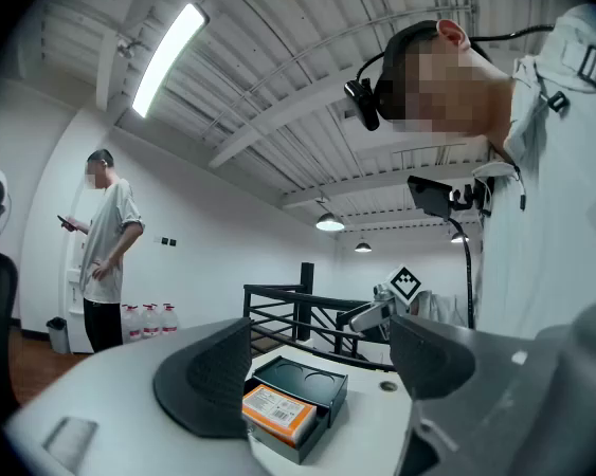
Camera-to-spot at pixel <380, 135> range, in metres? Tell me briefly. The spot at pixel <380, 135> sits about 1.46 m away.
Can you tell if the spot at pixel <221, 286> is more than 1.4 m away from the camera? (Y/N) Y
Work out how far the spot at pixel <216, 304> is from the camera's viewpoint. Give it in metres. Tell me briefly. The depth is 2.49 m.
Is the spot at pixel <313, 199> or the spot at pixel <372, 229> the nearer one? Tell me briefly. The spot at pixel <313, 199>, I think.
